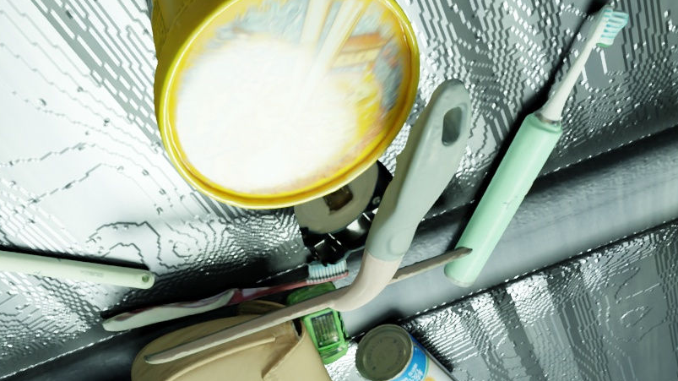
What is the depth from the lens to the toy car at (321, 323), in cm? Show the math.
Edge pixels: (300, 288), (342, 357)
Actual size across the view ~ 6.4 cm
Size in pixels = sqrt((342 - 300)**2 + (357 - 288)**2) = 81 px
Focal length ~ 770 px
Depth = focal length * actual size / size in pixels = 770 * 6.4 / 81 = 60.8 cm
